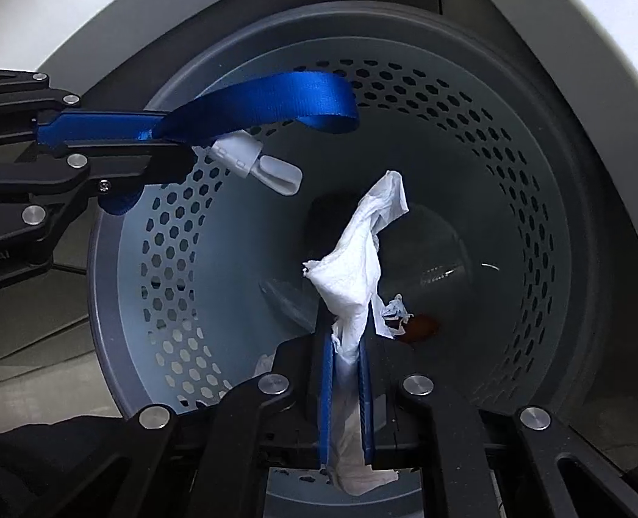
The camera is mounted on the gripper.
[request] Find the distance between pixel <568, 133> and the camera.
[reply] Approximately 0.116m.
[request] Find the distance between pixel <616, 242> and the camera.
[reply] Approximately 0.106m.
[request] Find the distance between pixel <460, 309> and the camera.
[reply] Approximately 0.337m.
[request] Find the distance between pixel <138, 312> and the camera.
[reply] Approximately 0.213m.
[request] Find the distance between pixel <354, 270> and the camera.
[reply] Approximately 0.103m.
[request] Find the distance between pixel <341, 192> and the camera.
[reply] Approximately 0.367m.
